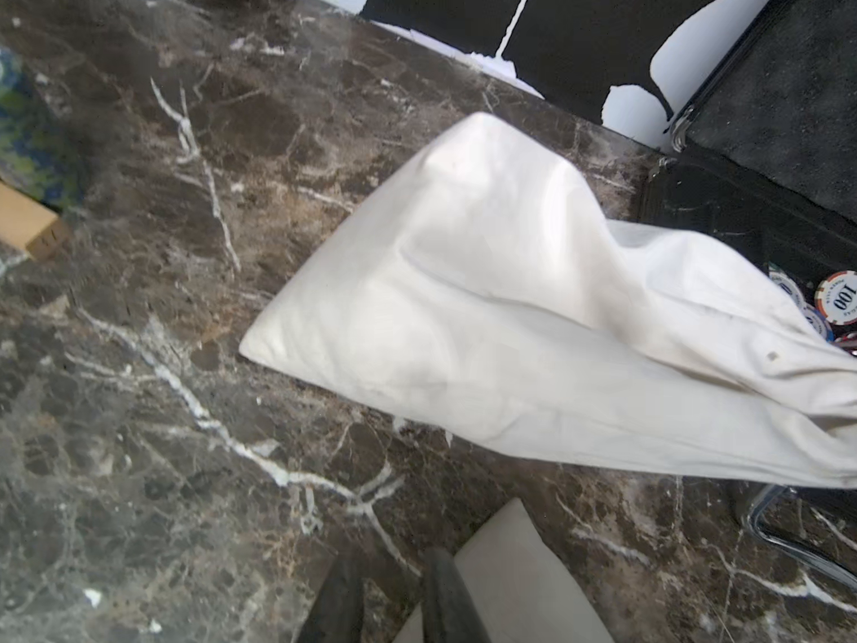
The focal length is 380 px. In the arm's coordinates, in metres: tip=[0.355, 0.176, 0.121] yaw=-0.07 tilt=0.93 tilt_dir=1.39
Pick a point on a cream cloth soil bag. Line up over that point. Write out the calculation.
Cream cloth soil bag: at (534, 325)
Spot straight below the gripper: (358, 555)
Gap right in the picture ≈ 0.057 m
Gap up in the picture ≈ 0.075 m
Picture right, in the arm's axes = (cos(yaw), sin(yaw)) = (cos(-0.07), sin(-0.07)) = (0.998, -0.070)
Picture up, in the arm's axes = (-sin(yaw), cos(yaw)) = (0.070, 0.998)
Move = gap right × picture right + gap up × picture up = 0.057 × (0.998, -0.070) + 0.075 × (0.070, 0.998) = (0.062, 0.071) m
Goal = tip + move = (0.355, 0.176) + (0.062, 0.071) = (0.417, 0.247) m
Length of the move = √(0.062² + 0.071²) = 0.094 m
Lined up to begin with (within 0.02 m)? 0.094 ≥ 0.02, so no
